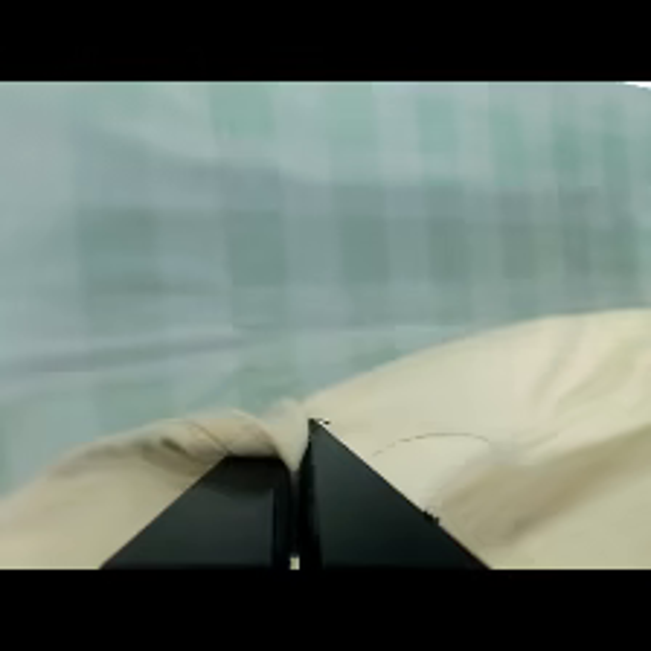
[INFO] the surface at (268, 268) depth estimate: 37.8 cm.
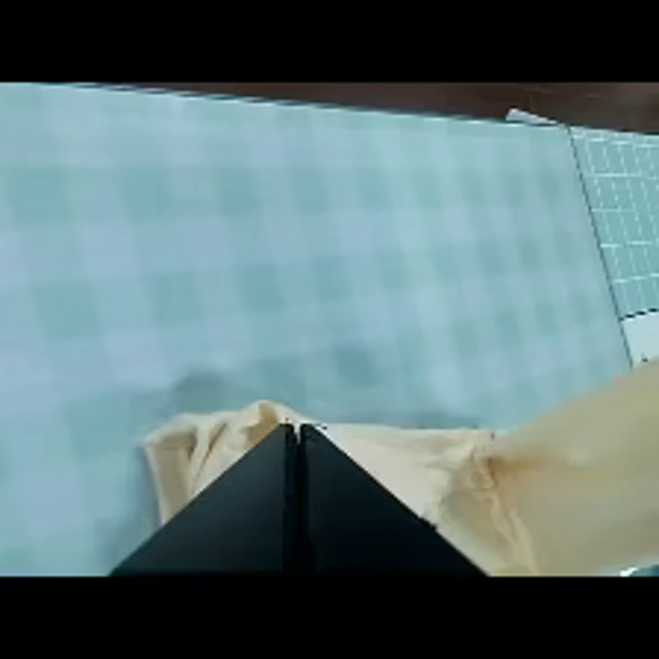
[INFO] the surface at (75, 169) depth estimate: 46.2 cm.
